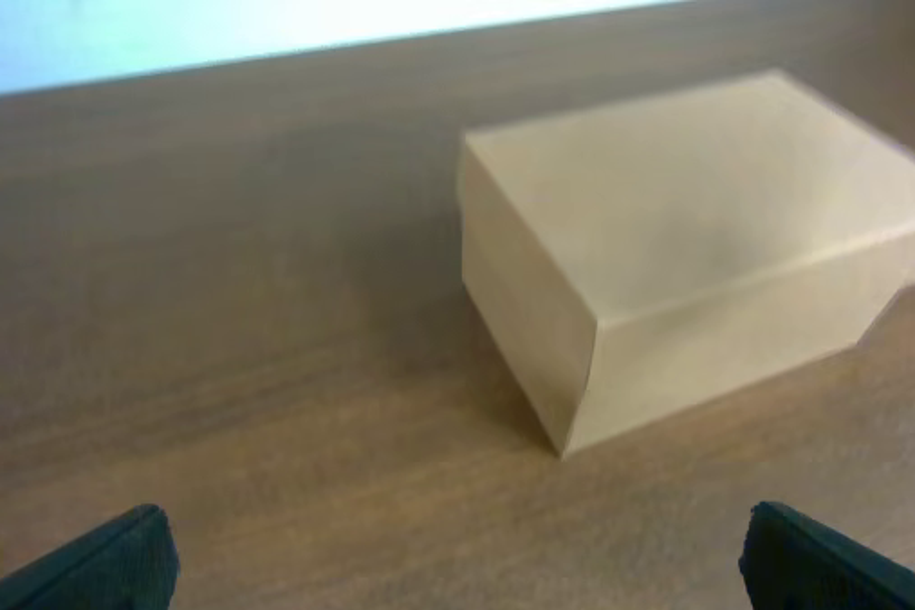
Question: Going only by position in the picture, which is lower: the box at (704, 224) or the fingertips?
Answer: The fingertips.

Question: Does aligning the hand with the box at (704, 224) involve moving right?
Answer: Yes.

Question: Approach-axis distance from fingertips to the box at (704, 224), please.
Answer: 16.5 centimeters.

